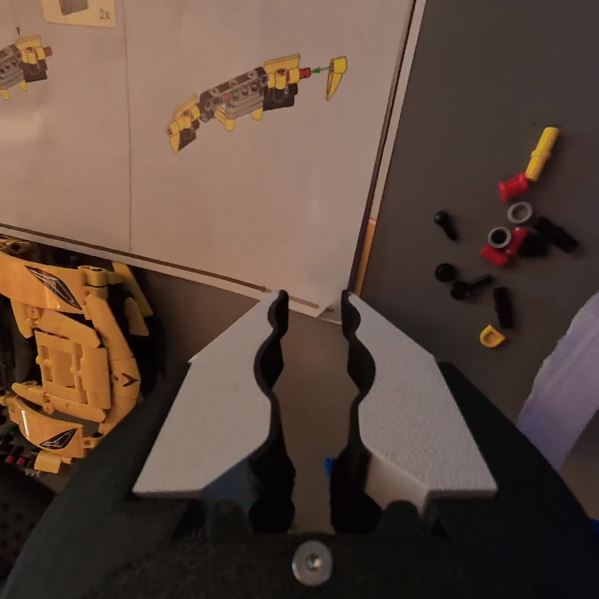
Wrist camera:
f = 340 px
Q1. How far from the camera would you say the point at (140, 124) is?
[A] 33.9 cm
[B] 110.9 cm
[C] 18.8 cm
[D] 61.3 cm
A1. [C]

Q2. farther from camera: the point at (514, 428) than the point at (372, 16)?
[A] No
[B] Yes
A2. [A]

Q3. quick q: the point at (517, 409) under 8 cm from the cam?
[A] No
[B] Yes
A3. [A]

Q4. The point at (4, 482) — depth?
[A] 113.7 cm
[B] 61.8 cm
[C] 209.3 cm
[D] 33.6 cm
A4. [D]

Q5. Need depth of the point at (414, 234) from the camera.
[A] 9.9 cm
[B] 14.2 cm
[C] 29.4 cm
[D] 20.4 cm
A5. [B]

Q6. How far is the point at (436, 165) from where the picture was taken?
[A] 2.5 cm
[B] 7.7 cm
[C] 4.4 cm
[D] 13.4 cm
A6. [D]

